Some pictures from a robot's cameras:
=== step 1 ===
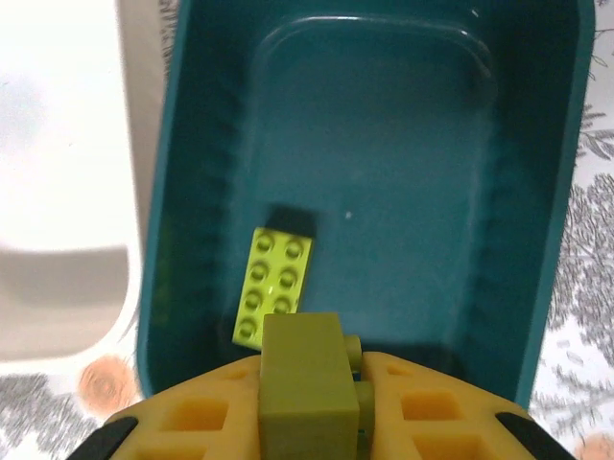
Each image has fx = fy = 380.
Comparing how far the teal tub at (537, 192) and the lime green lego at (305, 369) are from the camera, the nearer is the lime green lego.
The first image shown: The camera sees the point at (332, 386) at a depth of 7.2 cm.
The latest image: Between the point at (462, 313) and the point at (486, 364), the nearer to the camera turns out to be the point at (486, 364).
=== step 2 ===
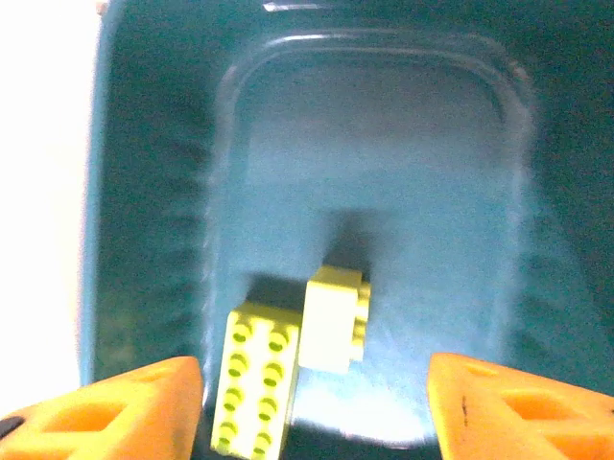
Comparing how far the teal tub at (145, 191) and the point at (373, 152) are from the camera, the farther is the point at (373, 152).
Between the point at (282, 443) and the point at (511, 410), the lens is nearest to the point at (511, 410).
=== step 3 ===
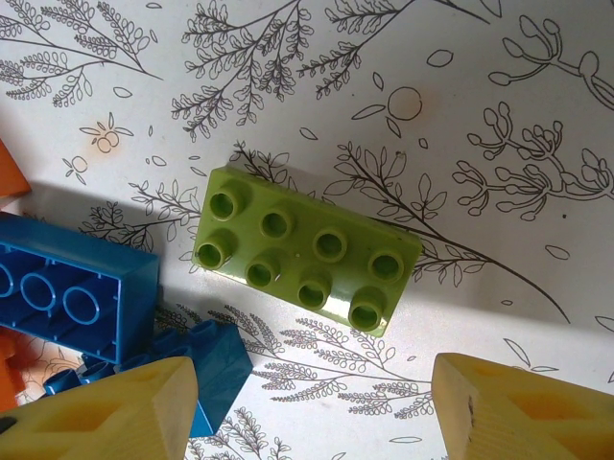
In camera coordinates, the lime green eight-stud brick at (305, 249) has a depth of 10.7 cm.
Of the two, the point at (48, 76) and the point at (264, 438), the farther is the point at (264, 438).
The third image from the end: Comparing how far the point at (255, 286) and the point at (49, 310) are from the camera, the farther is the point at (49, 310).
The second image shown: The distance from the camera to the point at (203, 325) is 18.3 cm.
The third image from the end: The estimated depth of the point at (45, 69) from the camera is 23.8 cm.
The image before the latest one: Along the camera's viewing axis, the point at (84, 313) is 12.4 cm out.
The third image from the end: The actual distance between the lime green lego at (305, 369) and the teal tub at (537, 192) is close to 12.7 cm.
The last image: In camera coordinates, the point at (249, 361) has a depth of 13.4 cm.
